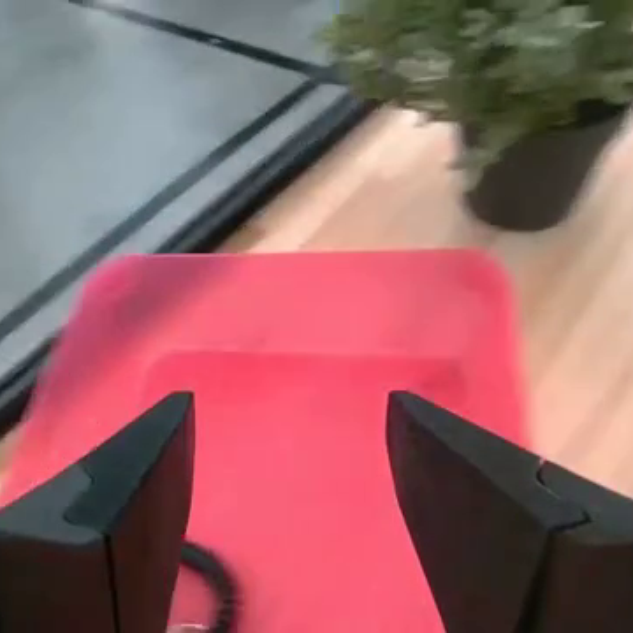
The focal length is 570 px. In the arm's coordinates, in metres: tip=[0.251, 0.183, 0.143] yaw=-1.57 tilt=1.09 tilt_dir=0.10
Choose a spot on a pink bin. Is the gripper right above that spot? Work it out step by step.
Pink bin: at (291, 334)
Spot straight below the gripper: (342, 631)
Gap right in the picture ≈ -0.010 m
Gap up in the picture ≈ 0.138 m
Picture right, in the arm's axes = (cos(yaw), sin(yaw)) = (cos(-1.57), sin(-1.57)) = (0.001, -1.000)
Picture up, in the arm's axes = (-sin(yaw), cos(yaw)) = (1.000, 0.001)
Move = gap right × picture right + gap up × picture up = -0.010 × (0.001, -1.000) + 0.138 × (1.000, 0.001) = (0.138, 0.010) m
New position = tip + move = (0.251, 0.183) + (0.138, 0.010) = (0.389, 0.193) m
Length of the move = √(0.138² + 0.010²) = 0.138 m
Lined up (within 0.02 m)? 0.138 ≥ 0.02, so no
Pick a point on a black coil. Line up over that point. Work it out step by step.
Black coil: at (208, 589)
Spot straight below the gripper: (342, 631)
Gap right in the picture ≈ -0.054 m
Gap up in the picture ≈ 0.017 m
Picture right, in the arm's axes = (cos(yaw), sin(yaw)) = (cos(-1.57), sin(-1.57)) = (0.001, -1.000)
Picture up, in the arm's axes = (-sin(yaw), cos(yaw)) = (1.000, 0.001)
Move = gap right × picture right + gap up × picture up = -0.054 × (0.001, -1.000) + 0.017 × (1.000, 0.001) = (0.017, 0.054) m
New position = tip + move = (0.251, 0.183) + (0.017, 0.054) = (0.268, 0.237) m
Length of the move = √(0.017² + 0.054²) = 0.057 m
Lined up already (within 0.02 m)? 0.057 ≥ 0.02, so no
